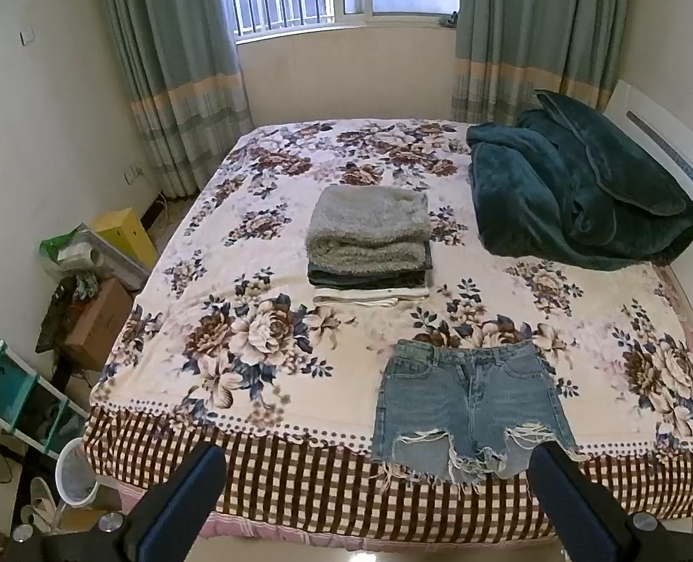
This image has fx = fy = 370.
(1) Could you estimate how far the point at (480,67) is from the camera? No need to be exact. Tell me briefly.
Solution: Around 1.7 m.
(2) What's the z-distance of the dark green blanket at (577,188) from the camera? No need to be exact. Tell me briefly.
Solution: Roughly 1.0 m.
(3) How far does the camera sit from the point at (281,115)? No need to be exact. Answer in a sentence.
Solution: It's 2.2 m away.
